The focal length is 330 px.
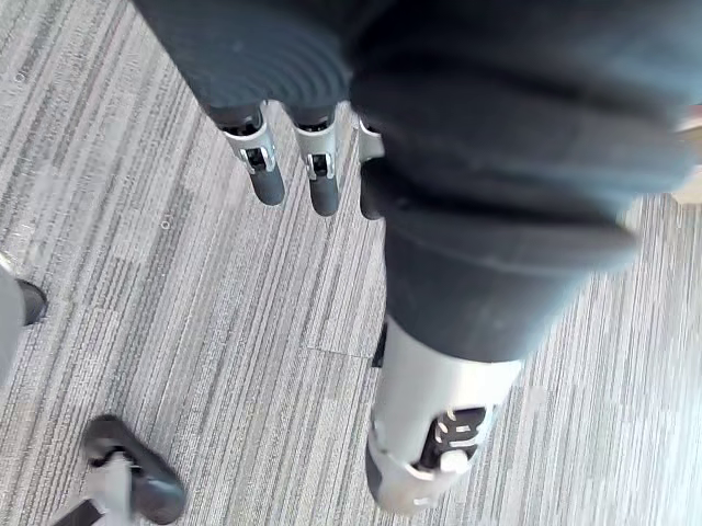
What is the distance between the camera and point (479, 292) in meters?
0.053

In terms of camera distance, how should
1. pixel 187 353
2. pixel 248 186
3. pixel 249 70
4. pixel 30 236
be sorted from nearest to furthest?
pixel 249 70, pixel 30 236, pixel 187 353, pixel 248 186

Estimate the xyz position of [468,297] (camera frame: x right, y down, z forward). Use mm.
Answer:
(18, 4, 54)

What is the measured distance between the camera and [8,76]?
0.440 m

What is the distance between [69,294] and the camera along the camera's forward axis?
476 mm

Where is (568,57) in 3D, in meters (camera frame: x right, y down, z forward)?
(0.020, -0.021, 0.033)

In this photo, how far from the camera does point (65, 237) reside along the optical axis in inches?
18.59

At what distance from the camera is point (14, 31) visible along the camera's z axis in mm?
442

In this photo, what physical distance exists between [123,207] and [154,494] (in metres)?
0.440

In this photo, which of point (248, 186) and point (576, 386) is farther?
point (576, 386)

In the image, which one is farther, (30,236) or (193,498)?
(193,498)

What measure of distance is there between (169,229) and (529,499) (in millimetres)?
1351

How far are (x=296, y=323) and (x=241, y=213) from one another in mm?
234

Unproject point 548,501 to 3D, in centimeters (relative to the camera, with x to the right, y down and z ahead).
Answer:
(67.6, 82.5, 120.3)

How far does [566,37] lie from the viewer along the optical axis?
0.105 ft

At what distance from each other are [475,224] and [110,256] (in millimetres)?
599

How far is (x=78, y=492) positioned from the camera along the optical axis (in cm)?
47.9

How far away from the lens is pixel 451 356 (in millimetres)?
62

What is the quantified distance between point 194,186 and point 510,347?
1.990 ft

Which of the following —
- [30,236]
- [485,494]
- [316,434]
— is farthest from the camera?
[485,494]

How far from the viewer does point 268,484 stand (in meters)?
0.633

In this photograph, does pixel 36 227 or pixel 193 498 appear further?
pixel 193 498

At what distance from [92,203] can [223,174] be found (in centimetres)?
19.3
